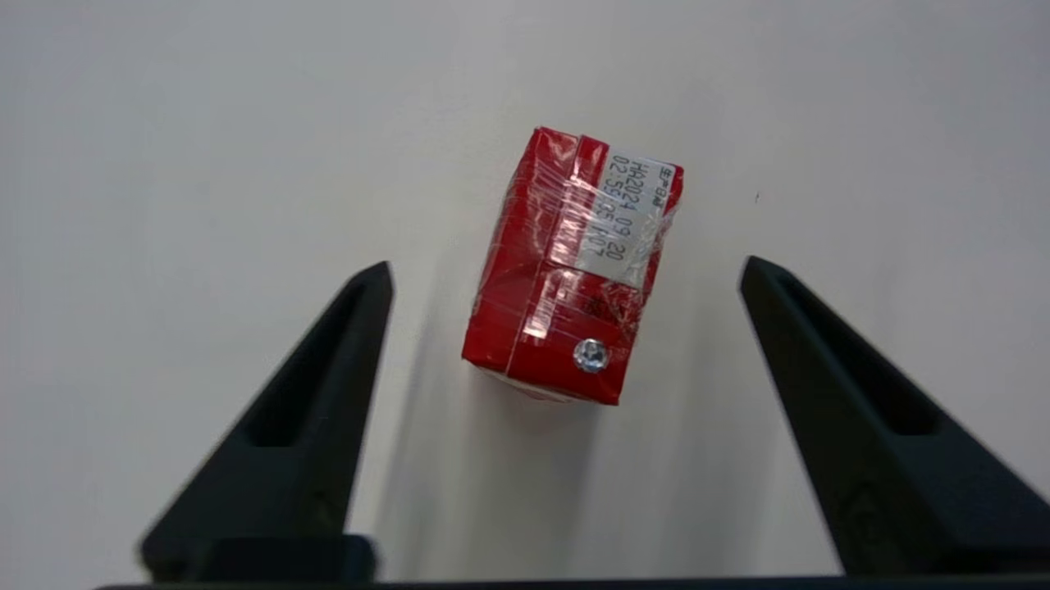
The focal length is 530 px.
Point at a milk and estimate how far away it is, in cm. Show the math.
Pixel: (569, 271)
Edges: (533, 391), (608, 146)
Size in pixels = √((608 − 533)² + (391 − 146)²) = 256 px
True size ≈ 4.9 cm
Depth = focal length × true size ÷ size in pixels = 530 × 4.9 ÷ 256 = 10.1 cm
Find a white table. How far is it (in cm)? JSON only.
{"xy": [164, 124], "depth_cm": 18.3}
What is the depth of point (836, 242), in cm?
18.9
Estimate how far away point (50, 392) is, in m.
0.169
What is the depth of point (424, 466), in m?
0.171
